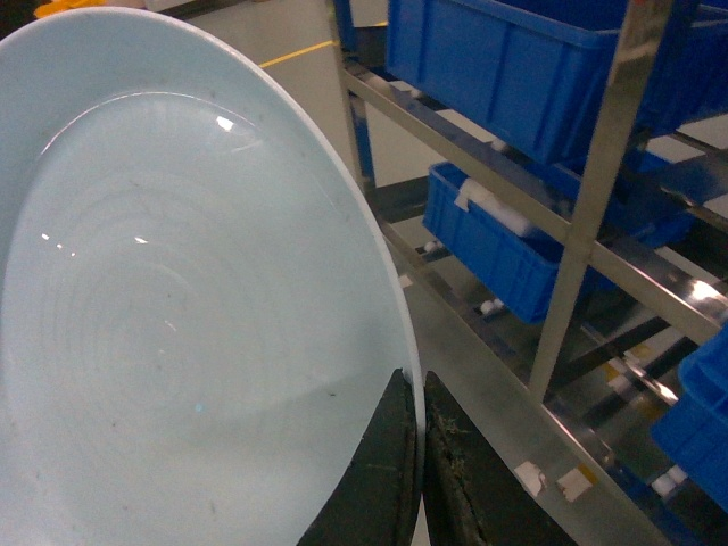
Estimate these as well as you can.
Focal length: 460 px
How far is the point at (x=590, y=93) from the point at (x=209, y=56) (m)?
0.596

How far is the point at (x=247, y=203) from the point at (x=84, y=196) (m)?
0.059

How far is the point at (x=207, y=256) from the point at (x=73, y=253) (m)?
0.051

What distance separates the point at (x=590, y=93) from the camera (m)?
0.572

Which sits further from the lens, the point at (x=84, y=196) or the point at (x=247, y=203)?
point at (x=84, y=196)

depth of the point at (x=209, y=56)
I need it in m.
0.101

